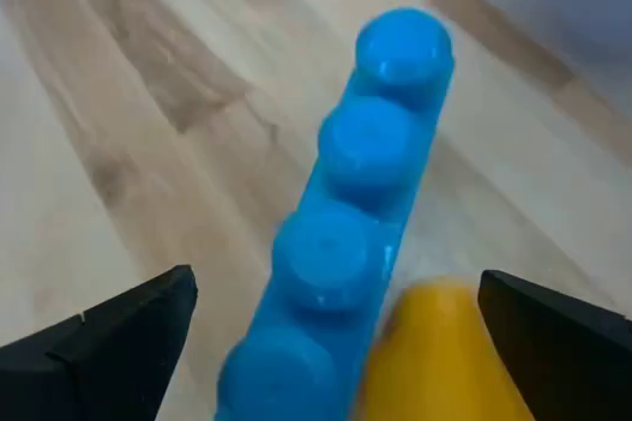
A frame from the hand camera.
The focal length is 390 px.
From the viewpoint of someone standing in front of the camera but facing toward the lens, on which side, right or left, does the yellow block @ (446, 361) sit relative to the long blue block @ (338, 245)? -> left
Suppose the yellow block @ (446, 361) gets nudged to the left in the picture; would it end up more centred? -> yes
Which of the yellow block @ (446, 361) or the long blue block @ (338, 245) would a wiper moving downward from the image's top border reach sooner? -> the long blue block
Going from the top of the image toward the bottom, which do you get to later: the yellow block @ (446, 361) or the long blue block @ (338, 245)? -> the yellow block
